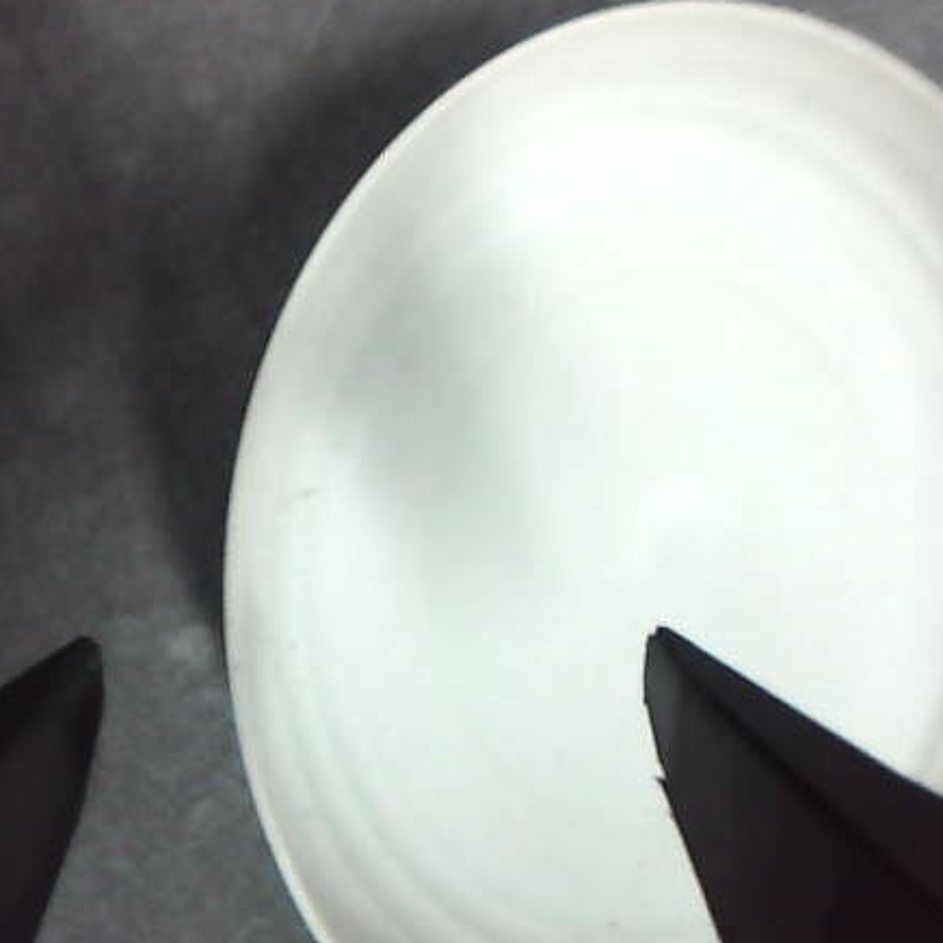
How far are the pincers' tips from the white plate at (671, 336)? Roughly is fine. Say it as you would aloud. Twelve centimetres.
